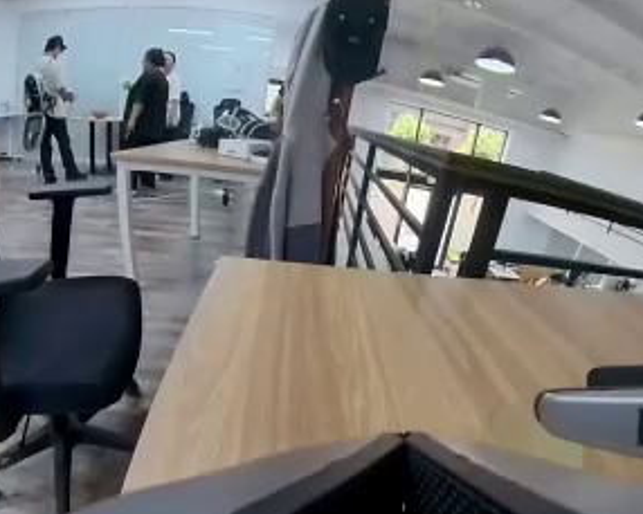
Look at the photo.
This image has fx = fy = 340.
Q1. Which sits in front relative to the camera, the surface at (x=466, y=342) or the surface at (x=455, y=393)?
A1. the surface at (x=455, y=393)

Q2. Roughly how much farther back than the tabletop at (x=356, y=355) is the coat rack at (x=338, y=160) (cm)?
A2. about 50.7cm

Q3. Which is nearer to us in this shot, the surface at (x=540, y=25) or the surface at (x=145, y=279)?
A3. the surface at (x=145, y=279)

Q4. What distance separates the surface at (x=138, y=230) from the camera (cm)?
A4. about 269.7cm

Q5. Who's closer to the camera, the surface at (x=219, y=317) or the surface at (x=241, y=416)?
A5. the surface at (x=241, y=416)

